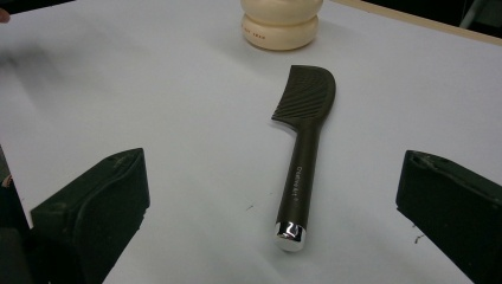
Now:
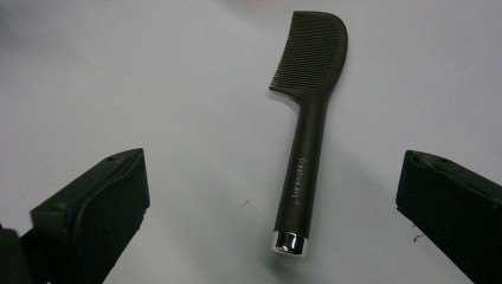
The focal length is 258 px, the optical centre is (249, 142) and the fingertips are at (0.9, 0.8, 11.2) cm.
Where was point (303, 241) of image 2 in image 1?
[302, 232]
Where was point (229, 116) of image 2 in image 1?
[236, 139]
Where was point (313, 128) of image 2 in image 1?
[309, 146]
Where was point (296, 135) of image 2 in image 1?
[294, 152]
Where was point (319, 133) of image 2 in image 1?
[313, 149]
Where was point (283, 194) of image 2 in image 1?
[284, 194]
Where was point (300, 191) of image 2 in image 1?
[298, 190]
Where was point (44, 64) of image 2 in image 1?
[79, 94]
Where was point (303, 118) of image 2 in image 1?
[300, 140]
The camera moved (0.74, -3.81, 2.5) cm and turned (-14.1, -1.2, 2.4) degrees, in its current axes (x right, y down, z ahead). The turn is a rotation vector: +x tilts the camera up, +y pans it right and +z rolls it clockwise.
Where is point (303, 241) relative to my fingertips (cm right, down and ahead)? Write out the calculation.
In image 1: (302, 232)
Lens distortion: small
Corrected for the turn = (302, 232) rotated by (14.1, 1.2, -2.4) degrees = (307, 163)
Parallax in y = 163 - 241 = -78 px
Pixels from centre = 163 - 142 = 21 px
Depth = (focal length * move down - pixels from centre * move ahead) / parallax = (258 * (-3.81) - 21 * 2.5) / (-78) = (-982.98 - 52.5) / (-78) = -1035.48 / (-78) = 13.3 cm
Right of the camera = (x - centre x) * depth / focal length = (303 - 249) * 13.3 / 258 = 2.8 cm
Down from the camera = (y - centre y) * depth / focal length = (241 - 142) * 13.3 / 258 = 5.1 cm
Offset = (right, down, depth) - fingertips = (2.8, 5.1, 13.3) - (0.9, 0.8, 11.2) = (1.9, 4.3, 2.1) cm
Between the fingers? no
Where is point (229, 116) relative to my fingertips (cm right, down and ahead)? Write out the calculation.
In image 1: (236, 139)
Lens distortion: small
Corrected for the turn = (236, 139) rotated by (14.1, 1.2, -2.4) degrees = (240, 75)
Parallax in y = 75 - 116 = -41 px
Pixels from centre = 75 - 142 = -67 px
Depth = (focal length * move down - pixels from centre * move ahead) / parallax = (258 * (-3.81) - (-67) * 2.5) / (-41) = (-982.98 - (-167.5)) / (-41) = -815.48 / (-41) = 19.9 cm
Right of the camera = (x - centre x) * depth / focal length = (229 - 249) * 19.9 / 258 = -1.5 cm
Down from the camera = (y - centre y) * depth / focal length = (116 - 142) * 19.9 / 258 = -2.0 cm
Offset = (right, down, depth) - fingertips = (-1.5, -2.0, 19.9) - (0.9, 0.8, 11.2) = (-2.4, -2.8, 8.7) cm
Between the fingers? no
